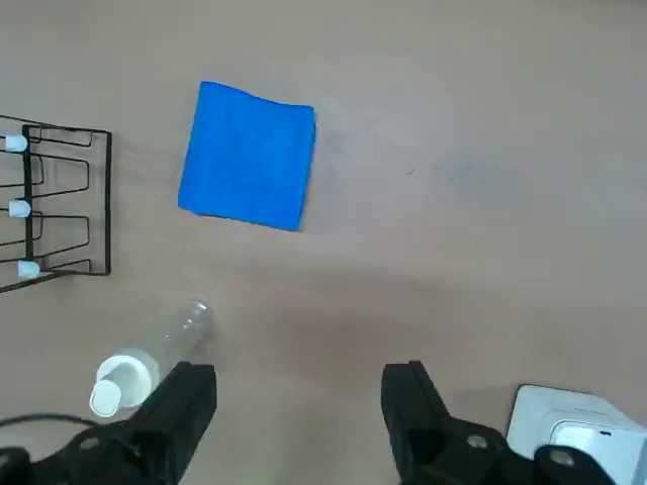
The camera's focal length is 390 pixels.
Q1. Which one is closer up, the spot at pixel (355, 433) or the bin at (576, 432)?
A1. bin at (576, 432)

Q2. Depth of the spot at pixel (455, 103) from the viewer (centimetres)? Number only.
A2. 58.8

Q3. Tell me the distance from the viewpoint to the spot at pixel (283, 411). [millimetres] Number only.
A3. 658

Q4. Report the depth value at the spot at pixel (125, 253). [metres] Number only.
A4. 0.629

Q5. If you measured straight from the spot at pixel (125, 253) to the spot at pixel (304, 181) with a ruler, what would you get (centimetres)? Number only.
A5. 31.6

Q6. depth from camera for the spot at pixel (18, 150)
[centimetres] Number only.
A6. 48.4

